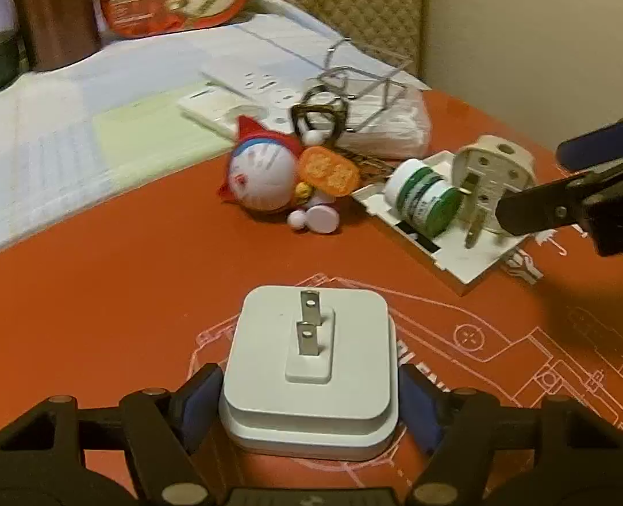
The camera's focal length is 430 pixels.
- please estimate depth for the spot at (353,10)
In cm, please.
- 71 cm
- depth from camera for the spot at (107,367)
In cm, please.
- 17 cm
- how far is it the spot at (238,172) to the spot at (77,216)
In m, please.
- 0.11 m
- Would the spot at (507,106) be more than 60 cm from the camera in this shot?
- yes
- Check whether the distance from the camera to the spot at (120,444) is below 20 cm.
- yes
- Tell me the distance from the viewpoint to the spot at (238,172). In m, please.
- 0.22 m
